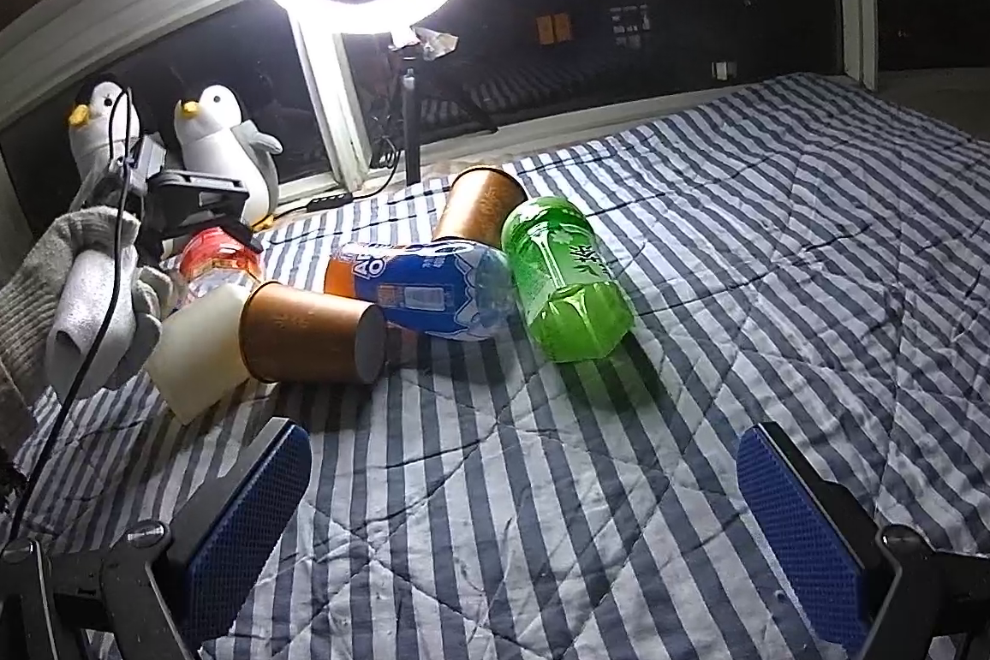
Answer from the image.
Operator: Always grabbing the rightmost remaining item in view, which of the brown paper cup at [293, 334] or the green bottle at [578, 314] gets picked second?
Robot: the brown paper cup
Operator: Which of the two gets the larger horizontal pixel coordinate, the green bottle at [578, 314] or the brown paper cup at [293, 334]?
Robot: the green bottle
